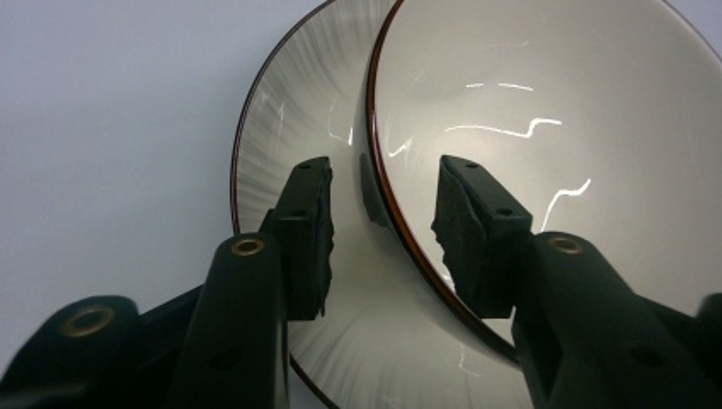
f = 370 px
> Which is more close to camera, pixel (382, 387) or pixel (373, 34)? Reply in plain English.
Between pixel (382, 387) and pixel (373, 34), the one closer to the camera is pixel (382, 387).
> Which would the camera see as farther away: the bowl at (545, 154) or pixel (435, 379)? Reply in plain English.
Comparing pixel (435, 379) and the bowl at (545, 154), the more distant object is the bowl at (545, 154).
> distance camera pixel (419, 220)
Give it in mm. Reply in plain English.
Looking through the camera, pixel (419, 220) is about 144 mm away.
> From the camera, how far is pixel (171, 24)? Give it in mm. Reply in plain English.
From the viewpoint of this photo, pixel (171, 24) is 153 mm away.
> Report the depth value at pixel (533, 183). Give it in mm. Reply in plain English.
The depth at pixel (533, 183) is 151 mm.
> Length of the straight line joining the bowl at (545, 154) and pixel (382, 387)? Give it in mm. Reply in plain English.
The real-world distance between the bowl at (545, 154) and pixel (382, 387) is approximately 111 mm.
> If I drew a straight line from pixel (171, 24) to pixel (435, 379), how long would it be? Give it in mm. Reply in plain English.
distance from pixel (171, 24) to pixel (435, 379) is roughly 172 mm
